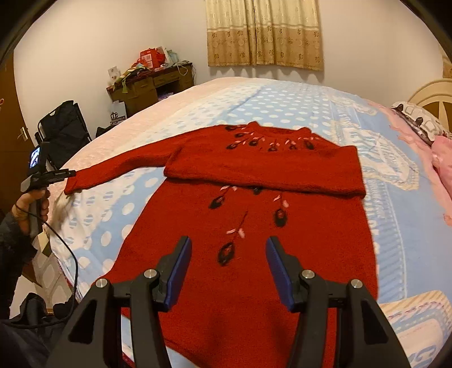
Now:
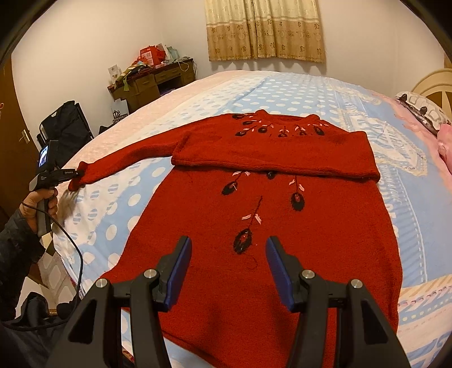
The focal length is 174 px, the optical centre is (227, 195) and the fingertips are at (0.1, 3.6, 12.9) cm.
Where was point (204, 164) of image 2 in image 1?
[195, 177]
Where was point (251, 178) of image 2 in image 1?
[237, 193]
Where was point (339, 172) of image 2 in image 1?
[324, 189]
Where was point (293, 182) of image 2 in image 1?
[278, 198]
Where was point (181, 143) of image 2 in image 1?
[174, 154]
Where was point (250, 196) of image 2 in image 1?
[236, 211]
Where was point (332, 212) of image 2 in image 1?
[313, 228]
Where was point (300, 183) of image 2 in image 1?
[285, 199]
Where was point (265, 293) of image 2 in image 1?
[245, 303]
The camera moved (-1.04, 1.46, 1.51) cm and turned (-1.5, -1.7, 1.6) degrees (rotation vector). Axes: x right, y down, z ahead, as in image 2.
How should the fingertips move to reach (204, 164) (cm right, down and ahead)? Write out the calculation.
Same point in image 1: (195, 177)
Lens distortion: small
Corrected for the turn = (195, 177) rotated by (1.5, 1.7, -1.6) degrees = (200, 173)
Parallax in y = 173 − 164 = 9 px, too small to triangulate
Depth ≈ 29.1 cm
Right of the camera = (x − centre x) × depth / focal length = (204 − 227) × 29.1 / 174 = -3.8 cm
Down from the camera = (y − centre y) × depth / focal length = (164 − 195) × 29.1 / 174 = -5.2 cm
Offset = (right, down, depth) − fingertips = (-3.8, -5.2, 29.1) − (0.1, 3.6, 12.9) = (-3.9, -8.8, 16.2) cm
Between the fingers? no
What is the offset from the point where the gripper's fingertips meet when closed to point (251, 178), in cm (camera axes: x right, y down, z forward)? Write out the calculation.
Same point in image 1: (237, 193)
Lens distortion: small
Corrected for the turn = (237, 193) rotated by (1.5, 1.7, -1.6) degrees = (242, 188)
Parallax in y = 188 − 178 = 10 px
Pixels from centre = 188 − 195 = -7 px
Depth = (focal length × move down − pixels from centre × move ahead) / parallax = (174 × 1.46 − (-7) × 1.51) / 10 = (254.04 − (-10.57)) / 10 = 264.61 / 10 = 26.5 cm
Right of the camera = (x − centre x) × depth / focal length = (251 − 227) × 26.5 / 174 = 3.7 cm
Down from the camera = (y − centre y) × depth / focal length = (178 − 195) × 26.5 / 174 = -2.6 cm
Offset = (right, down, depth) − fingertips = (3.7, -2.6, 26.5) − (0.1, 3.6, 12.9) = (3.6, -6.2, 13.6) cm
Between the fingers? no
